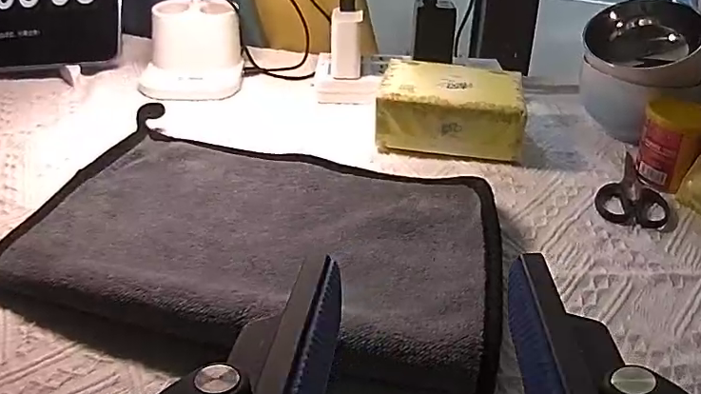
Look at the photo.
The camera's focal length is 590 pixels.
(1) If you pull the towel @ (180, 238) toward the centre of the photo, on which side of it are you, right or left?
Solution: Right.
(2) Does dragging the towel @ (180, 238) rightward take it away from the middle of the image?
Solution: No.
